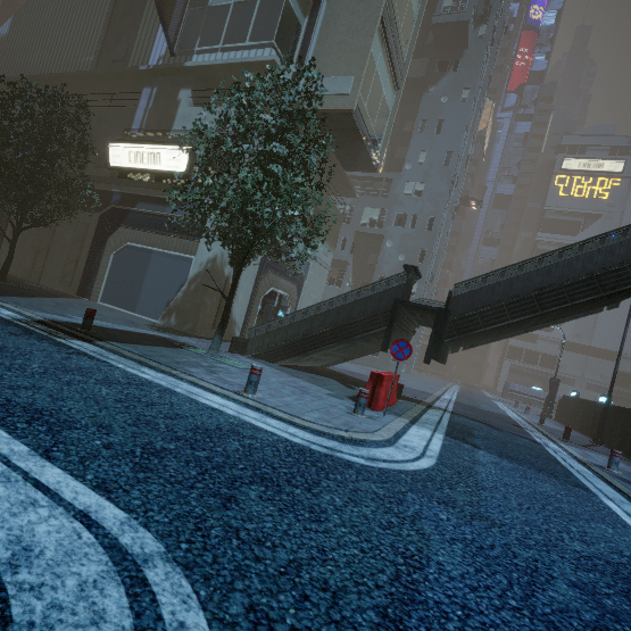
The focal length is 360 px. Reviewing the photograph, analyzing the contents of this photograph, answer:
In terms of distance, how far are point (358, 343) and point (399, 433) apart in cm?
589

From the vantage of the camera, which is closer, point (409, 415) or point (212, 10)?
point (409, 415)

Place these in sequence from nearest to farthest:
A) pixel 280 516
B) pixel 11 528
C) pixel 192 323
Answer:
pixel 11 528, pixel 280 516, pixel 192 323

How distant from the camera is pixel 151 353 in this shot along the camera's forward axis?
831 cm

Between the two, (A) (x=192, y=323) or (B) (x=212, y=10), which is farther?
(B) (x=212, y=10)

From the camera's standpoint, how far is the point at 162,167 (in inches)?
645

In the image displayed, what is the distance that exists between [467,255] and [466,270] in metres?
2.71

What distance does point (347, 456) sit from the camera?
4.95 metres

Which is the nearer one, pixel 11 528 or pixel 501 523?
pixel 11 528

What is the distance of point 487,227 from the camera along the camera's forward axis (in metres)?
67.5

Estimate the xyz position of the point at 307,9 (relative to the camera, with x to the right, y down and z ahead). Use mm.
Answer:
(-414, -15130, 18215)

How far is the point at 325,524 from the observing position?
2991mm

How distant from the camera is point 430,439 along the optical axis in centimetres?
764

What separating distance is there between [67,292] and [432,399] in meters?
18.9

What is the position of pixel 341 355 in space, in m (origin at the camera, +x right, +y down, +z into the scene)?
(1.06, 1.66, 15.00)

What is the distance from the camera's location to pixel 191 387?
21.1 ft

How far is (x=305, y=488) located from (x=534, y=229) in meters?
83.1

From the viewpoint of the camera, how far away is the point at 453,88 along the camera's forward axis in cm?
3360

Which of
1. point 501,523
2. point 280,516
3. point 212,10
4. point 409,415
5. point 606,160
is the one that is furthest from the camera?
point 606,160

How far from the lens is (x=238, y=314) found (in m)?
17.6

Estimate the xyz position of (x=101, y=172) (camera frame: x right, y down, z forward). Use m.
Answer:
(-11.22, -7.49, 18.90)

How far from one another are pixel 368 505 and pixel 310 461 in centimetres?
98

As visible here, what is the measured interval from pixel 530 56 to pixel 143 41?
77862 millimetres
